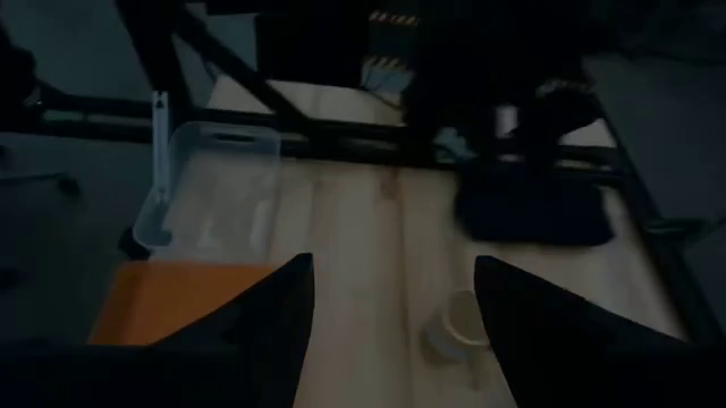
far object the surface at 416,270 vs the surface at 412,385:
the surface at 416,270
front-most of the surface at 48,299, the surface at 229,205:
the surface at 229,205
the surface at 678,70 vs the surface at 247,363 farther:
the surface at 678,70
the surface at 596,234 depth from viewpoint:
556 millimetres
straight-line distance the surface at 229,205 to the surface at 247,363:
502 millimetres
